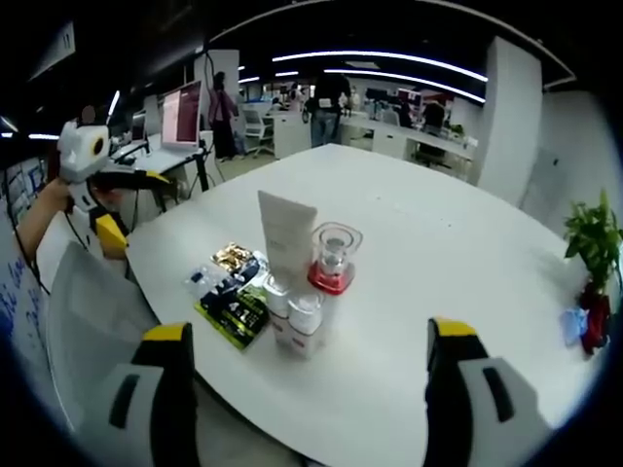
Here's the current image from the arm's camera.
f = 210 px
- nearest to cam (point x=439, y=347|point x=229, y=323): Point x=439, y=347.
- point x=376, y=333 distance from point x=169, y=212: 0.60 m.
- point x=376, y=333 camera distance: 0.25 m.
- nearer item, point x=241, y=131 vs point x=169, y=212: Point x=169, y=212.
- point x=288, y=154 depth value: 2.92 m.
